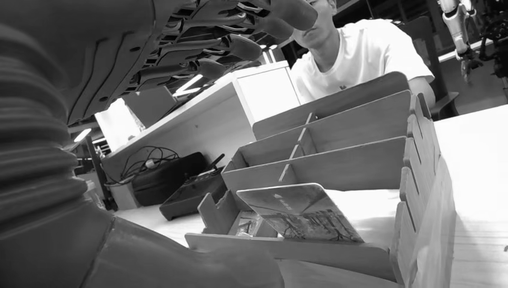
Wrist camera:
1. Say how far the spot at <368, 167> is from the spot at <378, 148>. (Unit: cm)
1.5
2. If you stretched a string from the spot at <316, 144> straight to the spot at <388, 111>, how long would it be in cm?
6.7
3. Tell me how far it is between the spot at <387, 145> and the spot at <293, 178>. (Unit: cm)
7.5
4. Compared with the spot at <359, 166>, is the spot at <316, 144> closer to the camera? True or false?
false
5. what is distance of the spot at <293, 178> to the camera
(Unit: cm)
20.9
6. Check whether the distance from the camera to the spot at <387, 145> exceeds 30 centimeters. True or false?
false
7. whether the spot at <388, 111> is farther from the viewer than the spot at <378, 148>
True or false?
true
